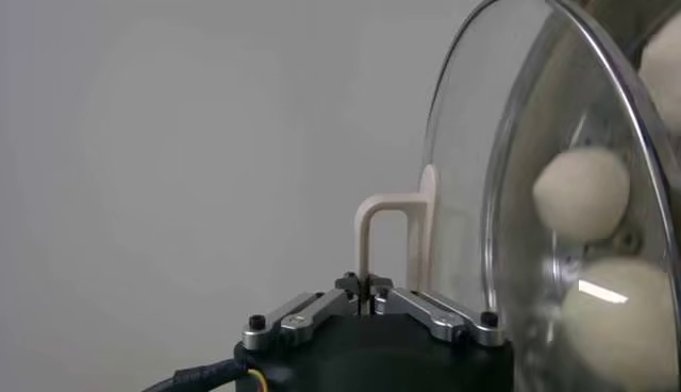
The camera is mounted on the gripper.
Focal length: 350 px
The spot at (4, 275) sits 56.3cm from the camera.
Between the spot at (197, 299) and the spot at (302, 340), the lens is nearest to the spot at (302, 340).
The spot at (22, 135) has a depth from the camera of 53.8cm.
